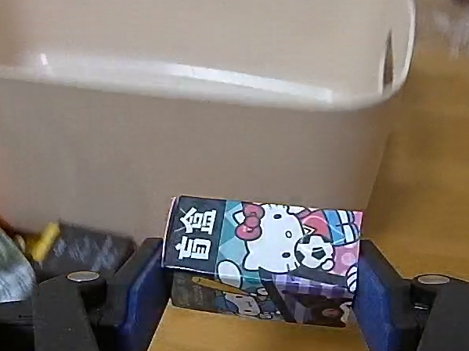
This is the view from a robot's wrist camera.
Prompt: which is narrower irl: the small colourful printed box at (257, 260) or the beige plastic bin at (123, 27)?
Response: the small colourful printed box

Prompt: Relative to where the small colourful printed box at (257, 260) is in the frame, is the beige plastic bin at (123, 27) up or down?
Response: up

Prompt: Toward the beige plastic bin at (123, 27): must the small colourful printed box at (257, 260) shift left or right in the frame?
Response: left

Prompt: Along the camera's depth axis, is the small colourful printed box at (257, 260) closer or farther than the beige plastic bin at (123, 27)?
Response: closer

